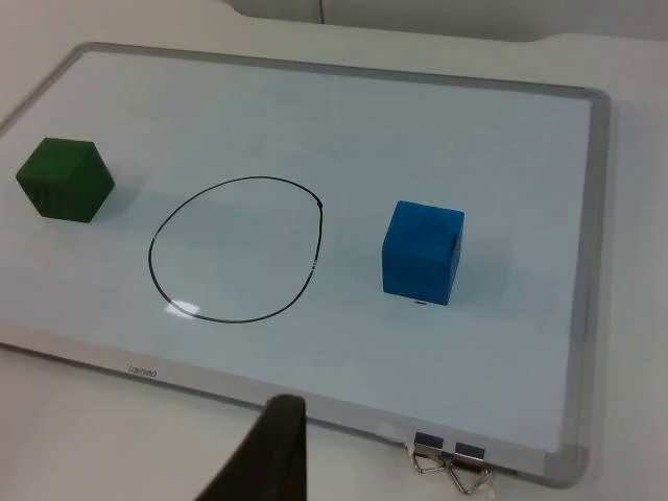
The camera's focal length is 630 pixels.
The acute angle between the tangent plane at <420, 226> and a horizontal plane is 2 deg.
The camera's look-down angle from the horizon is 48 deg.
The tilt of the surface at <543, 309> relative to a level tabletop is 0 deg.
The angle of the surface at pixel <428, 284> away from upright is 2 deg.
